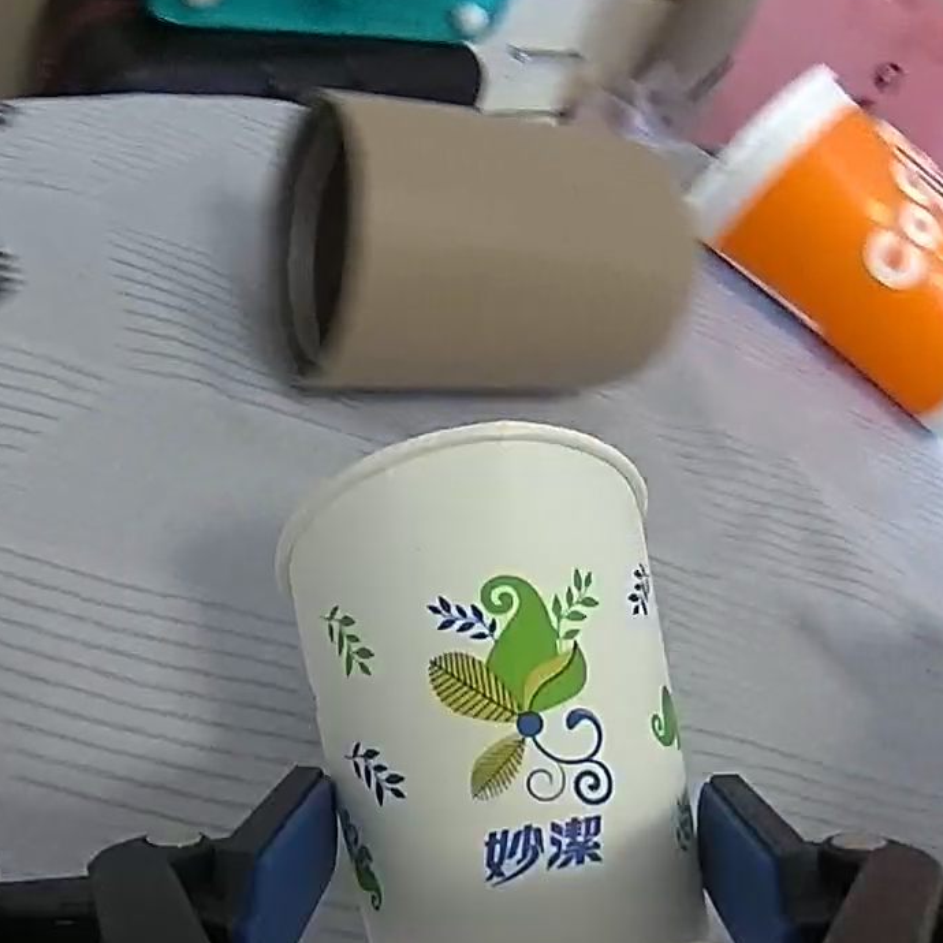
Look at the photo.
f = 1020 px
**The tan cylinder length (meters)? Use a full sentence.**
The longest measurement of the tan cylinder is around 0.114 meters.

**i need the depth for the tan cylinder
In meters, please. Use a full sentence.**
The tan cylinder is at a depth of 0.228 meters.

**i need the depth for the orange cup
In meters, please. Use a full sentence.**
From the lens, the orange cup is about 0.341 meters away.

